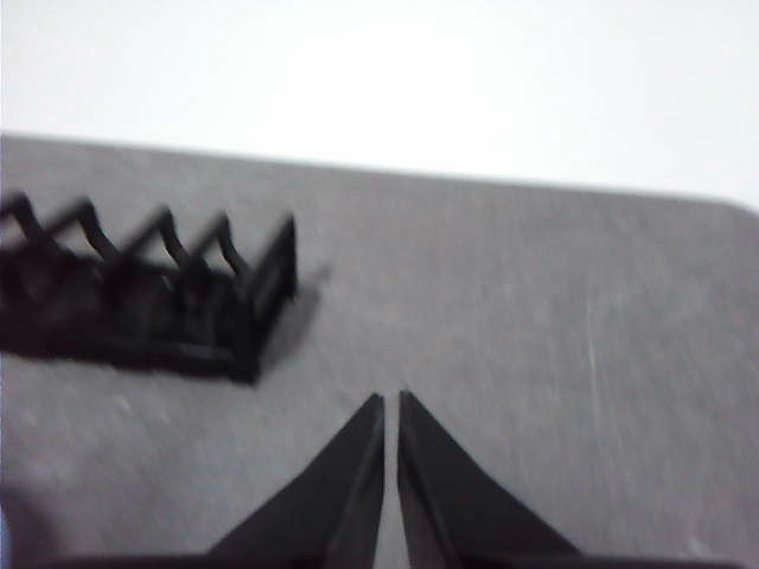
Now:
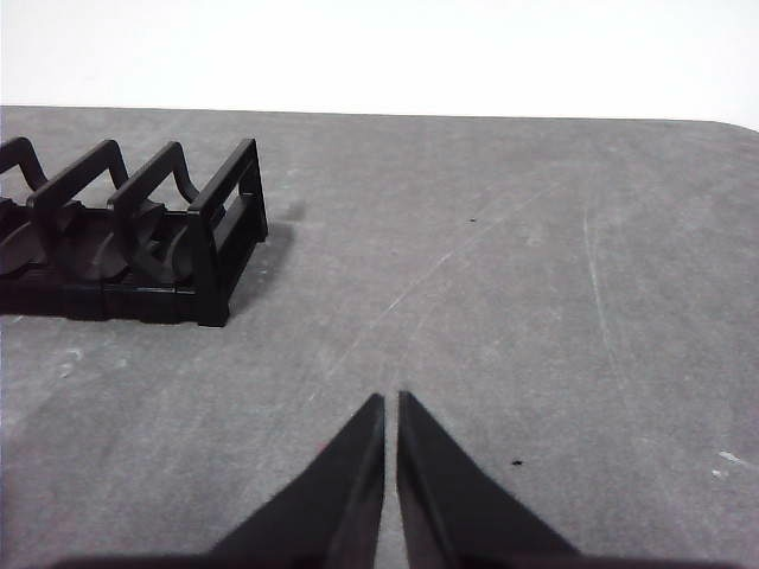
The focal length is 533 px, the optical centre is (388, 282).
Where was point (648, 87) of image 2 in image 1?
[659, 164]
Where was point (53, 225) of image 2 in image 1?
[113, 287]
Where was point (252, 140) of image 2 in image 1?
[290, 214]
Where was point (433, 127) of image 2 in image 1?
[454, 188]
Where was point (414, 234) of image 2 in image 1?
[429, 302]
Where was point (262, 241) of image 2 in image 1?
[291, 298]
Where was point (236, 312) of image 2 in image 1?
[265, 371]
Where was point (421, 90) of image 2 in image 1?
[445, 153]
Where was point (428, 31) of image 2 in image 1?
[455, 101]
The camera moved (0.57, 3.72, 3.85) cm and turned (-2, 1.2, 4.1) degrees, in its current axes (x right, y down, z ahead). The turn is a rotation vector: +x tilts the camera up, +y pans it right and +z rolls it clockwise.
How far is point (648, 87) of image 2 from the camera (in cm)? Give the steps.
In image 1: (659, 164)
Lens distortion: small
Corrected for the turn = (659, 164) rotated by (2, -1.2, -4.1) degrees = (638, 127)
Disparity in y = 127 - 87 = 40 px
Pixels from centre = 127 - 282 = -155 px
Depth = (focal length * move down - pixels from centre * move ahead) / disparity = (533 * 3.72 - (-155) * 3.85) / 40 = (1982.76 - (-596.75)) / 40 = 2579.51 / 40 = 64.5 cm
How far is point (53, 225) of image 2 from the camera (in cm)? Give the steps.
In image 1: (113, 287)
Lens distortion: small
Corrected for the turn = (113, 287) rotated by (2, -1.2, -4.1) degrees = (99, 289)
Disparity in y = 289 - 225 = 64 px
Pixels from centre = 289 - 282 = 7 px
Depth = (focal length * move down - pixels from centre * move ahead) / disparity = (533 * 3.72 - 7 * 3.85) / 64 = (1982.76 - 26.95) / 64 = 1955.81 / 64 = 30.6 cm
